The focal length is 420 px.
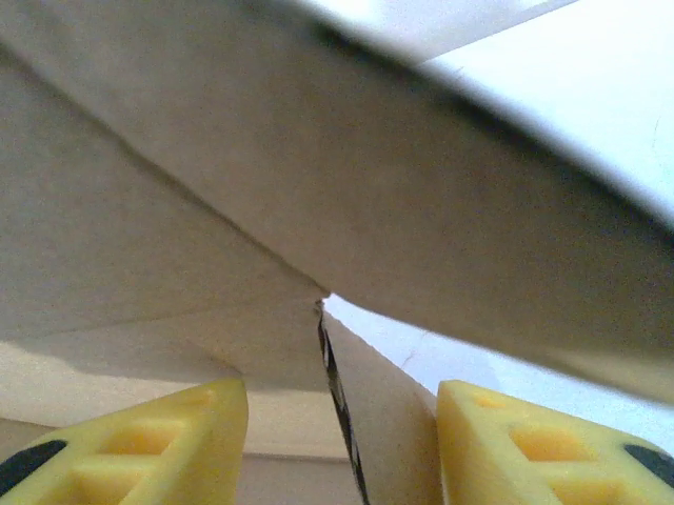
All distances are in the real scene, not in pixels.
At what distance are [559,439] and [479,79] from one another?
0.365 m

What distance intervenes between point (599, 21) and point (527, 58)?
0.059 metres

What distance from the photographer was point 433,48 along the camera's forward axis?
16.73 inches

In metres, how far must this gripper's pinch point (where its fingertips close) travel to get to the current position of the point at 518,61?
0.366

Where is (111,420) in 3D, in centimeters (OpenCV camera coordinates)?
(-3.9, 2.9, 7.1)

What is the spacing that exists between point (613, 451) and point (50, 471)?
0.267 feet

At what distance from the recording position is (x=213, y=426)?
0.073m

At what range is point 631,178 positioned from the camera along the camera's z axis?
0.260 meters

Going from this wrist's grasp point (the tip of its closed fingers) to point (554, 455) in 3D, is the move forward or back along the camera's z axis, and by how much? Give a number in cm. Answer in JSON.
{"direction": "back", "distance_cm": 2.3}

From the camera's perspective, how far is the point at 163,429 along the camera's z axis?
0.071 m

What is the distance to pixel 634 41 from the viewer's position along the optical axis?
12.22 inches

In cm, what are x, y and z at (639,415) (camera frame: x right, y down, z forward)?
(14.9, 7.9, 20.0)

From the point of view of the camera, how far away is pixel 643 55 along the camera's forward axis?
301mm

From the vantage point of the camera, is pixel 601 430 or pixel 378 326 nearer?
pixel 601 430

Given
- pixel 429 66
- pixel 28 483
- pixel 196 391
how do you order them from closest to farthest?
pixel 28 483 < pixel 196 391 < pixel 429 66

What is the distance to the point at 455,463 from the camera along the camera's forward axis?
81 millimetres

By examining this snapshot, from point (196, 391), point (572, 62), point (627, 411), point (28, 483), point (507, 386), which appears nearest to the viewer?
point (28, 483)

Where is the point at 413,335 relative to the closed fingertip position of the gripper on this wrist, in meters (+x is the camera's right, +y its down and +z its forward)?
(0.051, 0.022, 0.183)

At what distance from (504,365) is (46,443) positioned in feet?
0.759

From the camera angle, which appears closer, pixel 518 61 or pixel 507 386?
pixel 507 386

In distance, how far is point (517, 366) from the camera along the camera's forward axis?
237 millimetres

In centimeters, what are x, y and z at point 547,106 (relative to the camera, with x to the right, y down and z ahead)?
(16.5, -11.3, 31.9)

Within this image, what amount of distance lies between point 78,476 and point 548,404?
22.8 centimetres

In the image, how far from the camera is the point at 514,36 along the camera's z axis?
374 millimetres

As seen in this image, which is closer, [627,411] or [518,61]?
[627,411]

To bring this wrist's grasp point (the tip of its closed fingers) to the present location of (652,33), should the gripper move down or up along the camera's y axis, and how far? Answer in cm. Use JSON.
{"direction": "up", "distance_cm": 19.8}

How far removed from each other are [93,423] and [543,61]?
1.304 ft
